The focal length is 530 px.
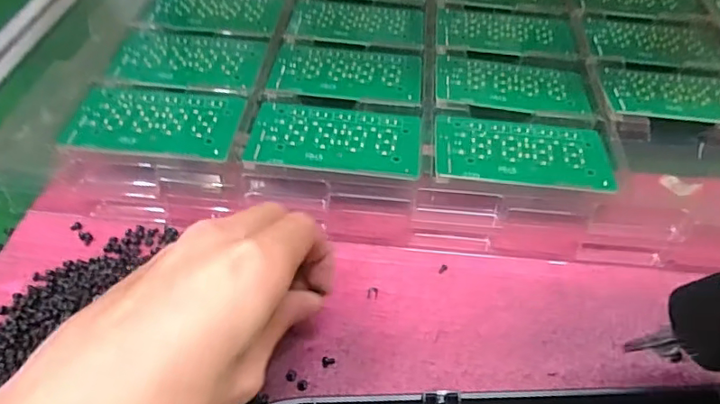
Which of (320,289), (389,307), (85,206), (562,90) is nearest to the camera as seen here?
(320,289)

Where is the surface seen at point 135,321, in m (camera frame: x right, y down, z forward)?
(-0.072, 0.039, 0.172)

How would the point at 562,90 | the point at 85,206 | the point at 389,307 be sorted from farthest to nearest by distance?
1. the point at 562,90
2. the point at 85,206
3. the point at 389,307

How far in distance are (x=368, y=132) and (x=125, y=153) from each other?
0.15 m

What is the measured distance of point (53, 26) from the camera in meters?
0.47

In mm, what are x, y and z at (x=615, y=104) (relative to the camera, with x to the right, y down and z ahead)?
(173, -66, 362)

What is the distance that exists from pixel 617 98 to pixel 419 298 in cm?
20.0

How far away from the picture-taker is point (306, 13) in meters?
0.43

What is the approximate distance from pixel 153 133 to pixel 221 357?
0.661ft

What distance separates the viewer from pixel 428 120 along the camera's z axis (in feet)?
1.15

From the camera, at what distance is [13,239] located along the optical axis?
0.33 meters

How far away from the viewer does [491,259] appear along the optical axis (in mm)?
319

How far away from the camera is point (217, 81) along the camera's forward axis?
37.5 centimetres

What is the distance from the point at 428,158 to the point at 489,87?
8.7 centimetres

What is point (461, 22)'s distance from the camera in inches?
17.05

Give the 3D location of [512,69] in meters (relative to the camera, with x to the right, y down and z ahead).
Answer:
(0.112, -0.098, 0.395)

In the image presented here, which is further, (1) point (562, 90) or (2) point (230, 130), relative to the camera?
(1) point (562, 90)

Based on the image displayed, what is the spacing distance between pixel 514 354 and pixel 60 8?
49.2cm

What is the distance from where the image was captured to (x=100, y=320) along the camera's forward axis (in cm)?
17.4

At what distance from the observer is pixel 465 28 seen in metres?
0.43

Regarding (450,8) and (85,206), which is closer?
(85,206)

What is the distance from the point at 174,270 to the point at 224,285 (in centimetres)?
1.9

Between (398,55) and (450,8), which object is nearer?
(398,55)
